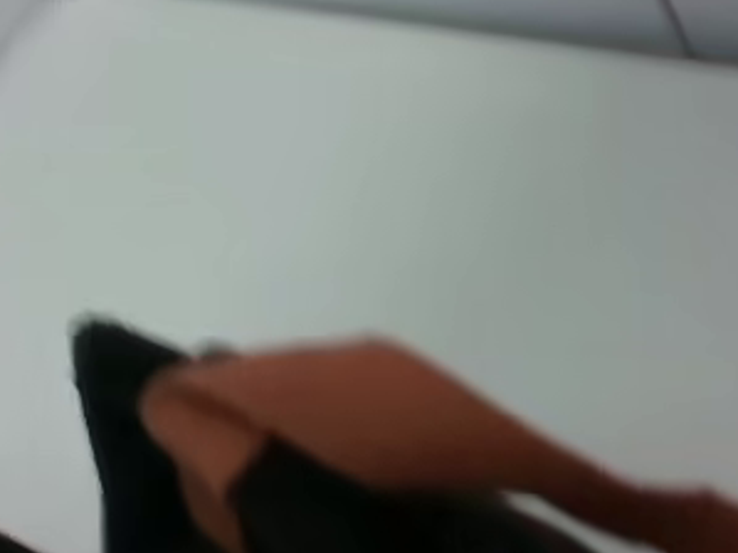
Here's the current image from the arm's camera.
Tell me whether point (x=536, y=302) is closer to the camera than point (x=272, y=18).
Yes.

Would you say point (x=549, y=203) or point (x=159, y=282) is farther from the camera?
Point (x=159, y=282).

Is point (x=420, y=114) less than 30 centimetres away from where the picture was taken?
No.

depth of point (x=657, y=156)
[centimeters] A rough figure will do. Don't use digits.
Fifty-three centimetres.

